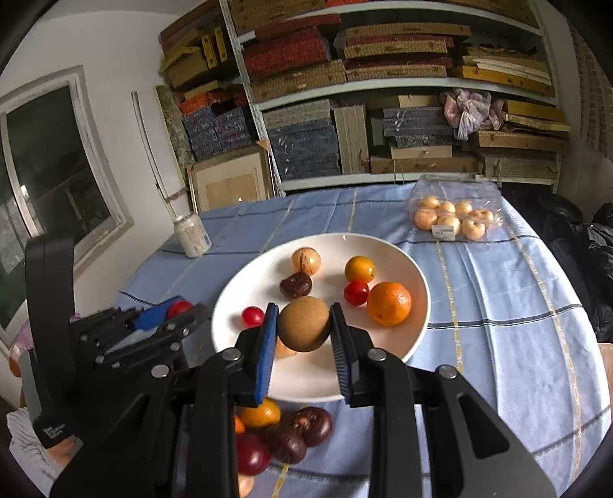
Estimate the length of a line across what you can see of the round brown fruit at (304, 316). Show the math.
Physical span ≈ 2.9 cm
Edge pixels: (304, 296), (304, 352)
Span in the image = 352 − 296 = 56 px
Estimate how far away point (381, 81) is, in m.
0.907
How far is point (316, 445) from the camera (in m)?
0.153
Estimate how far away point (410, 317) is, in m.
0.223
